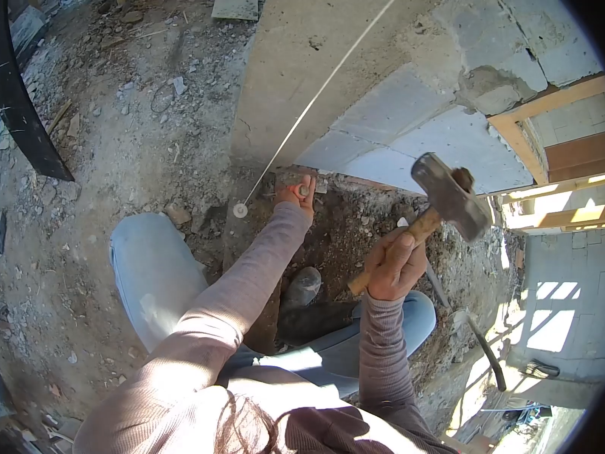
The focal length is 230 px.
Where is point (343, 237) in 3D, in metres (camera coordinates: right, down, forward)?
(0.129, 0.035, 0.734)

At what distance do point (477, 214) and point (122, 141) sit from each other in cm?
89.8

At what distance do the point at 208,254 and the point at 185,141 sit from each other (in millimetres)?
360

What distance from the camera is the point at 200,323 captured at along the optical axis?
1.021 feet

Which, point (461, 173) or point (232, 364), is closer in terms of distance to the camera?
point (461, 173)

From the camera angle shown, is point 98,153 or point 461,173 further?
point 98,153

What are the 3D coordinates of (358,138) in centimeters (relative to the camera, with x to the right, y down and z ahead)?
(10.1, -15.4, 38.1)

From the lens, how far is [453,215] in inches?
8.19

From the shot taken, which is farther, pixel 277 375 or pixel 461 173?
pixel 277 375

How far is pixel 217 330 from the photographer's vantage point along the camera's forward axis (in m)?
0.315

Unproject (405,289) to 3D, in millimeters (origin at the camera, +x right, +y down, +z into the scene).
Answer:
(139, 83, 283)

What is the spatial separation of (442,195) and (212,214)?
24.63 inches

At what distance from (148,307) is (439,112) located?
0.515 m

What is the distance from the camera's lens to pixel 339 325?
52.5 centimetres

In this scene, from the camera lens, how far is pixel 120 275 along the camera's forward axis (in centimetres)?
27.7

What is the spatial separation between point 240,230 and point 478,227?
19.77 inches

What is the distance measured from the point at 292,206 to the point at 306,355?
0.339 meters

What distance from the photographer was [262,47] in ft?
0.600

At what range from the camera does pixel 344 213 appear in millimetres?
735

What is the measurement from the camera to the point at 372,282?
309mm

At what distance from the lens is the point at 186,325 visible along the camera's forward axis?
0.306 metres

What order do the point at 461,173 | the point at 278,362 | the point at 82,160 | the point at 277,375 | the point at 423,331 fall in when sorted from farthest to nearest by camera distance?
the point at 82,160 → the point at 278,362 → the point at 423,331 → the point at 277,375 → the point at 461,173

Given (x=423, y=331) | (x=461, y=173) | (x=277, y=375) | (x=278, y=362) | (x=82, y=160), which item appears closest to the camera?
(x=461, y=173)
